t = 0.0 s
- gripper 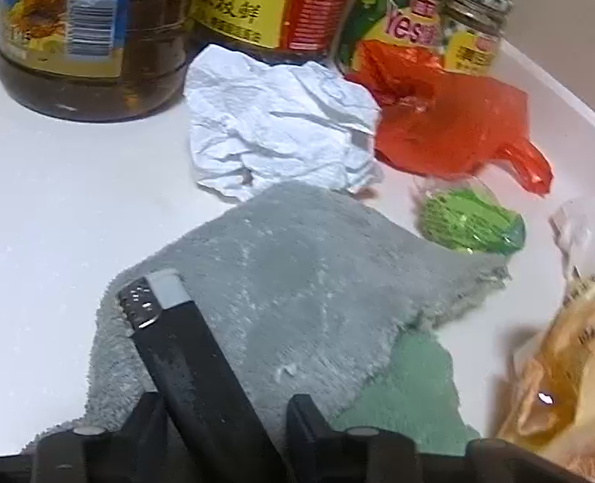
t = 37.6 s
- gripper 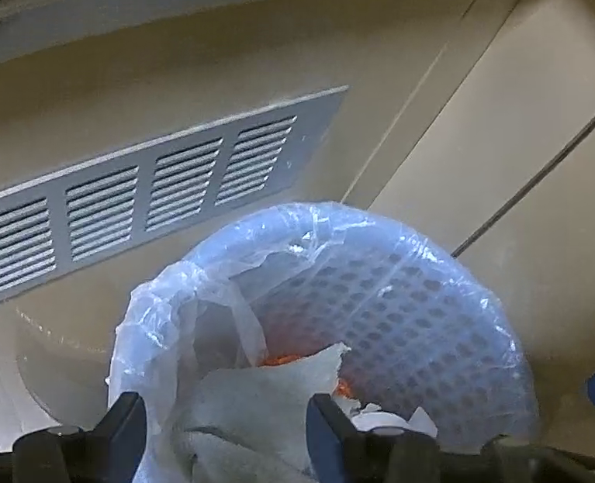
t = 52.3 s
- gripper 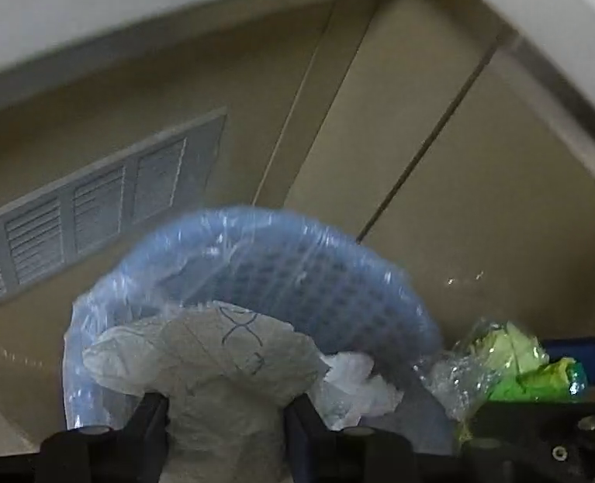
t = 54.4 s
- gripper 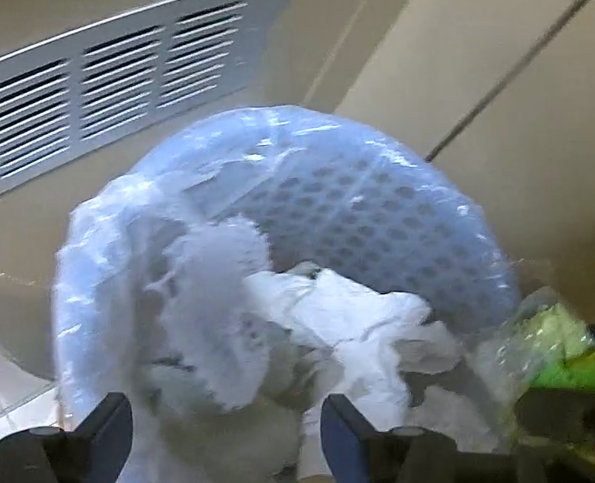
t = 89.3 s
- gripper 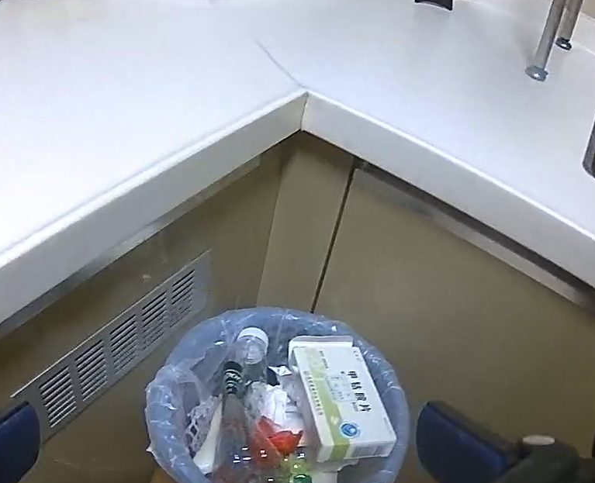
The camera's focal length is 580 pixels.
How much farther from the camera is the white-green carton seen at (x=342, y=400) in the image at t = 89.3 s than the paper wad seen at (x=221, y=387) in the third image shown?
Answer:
41.8 centimetres.
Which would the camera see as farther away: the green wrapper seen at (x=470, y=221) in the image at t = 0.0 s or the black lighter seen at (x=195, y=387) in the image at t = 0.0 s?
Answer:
The green wrapper.
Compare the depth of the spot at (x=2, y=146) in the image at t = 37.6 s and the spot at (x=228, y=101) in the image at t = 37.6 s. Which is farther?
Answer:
The spot at (x=228, y=101) in the image at t = 37.6 s.
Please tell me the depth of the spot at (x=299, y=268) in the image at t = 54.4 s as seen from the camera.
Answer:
About 38.0 centimetres.
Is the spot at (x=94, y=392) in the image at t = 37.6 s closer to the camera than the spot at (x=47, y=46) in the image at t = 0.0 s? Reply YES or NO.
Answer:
NO.
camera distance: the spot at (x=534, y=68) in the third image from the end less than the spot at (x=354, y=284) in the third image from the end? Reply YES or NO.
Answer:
YES.
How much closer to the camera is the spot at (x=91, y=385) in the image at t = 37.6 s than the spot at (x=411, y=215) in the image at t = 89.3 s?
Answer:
12.4 centimetres.
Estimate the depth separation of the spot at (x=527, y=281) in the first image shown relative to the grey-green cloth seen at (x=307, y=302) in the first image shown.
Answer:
About 11.0 centimetres.
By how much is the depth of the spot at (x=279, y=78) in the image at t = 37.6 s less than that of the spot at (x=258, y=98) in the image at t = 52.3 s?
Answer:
9.3 centimetres.
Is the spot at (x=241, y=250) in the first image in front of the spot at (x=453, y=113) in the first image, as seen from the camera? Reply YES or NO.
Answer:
YES.
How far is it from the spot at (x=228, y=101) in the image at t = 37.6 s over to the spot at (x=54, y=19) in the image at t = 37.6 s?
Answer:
About 9.2 centimetres.
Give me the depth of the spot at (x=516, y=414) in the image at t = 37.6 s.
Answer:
About 32.4 centimetres.
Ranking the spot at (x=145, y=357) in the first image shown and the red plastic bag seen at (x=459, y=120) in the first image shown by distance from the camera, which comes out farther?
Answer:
The red plastic bag seen at (x=459, y=120) in the first image shown.
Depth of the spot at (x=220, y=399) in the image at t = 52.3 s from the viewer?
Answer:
About 14.2 centimetres.
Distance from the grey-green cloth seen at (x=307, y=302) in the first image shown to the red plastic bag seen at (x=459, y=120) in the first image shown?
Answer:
About 18.2 centimetres.
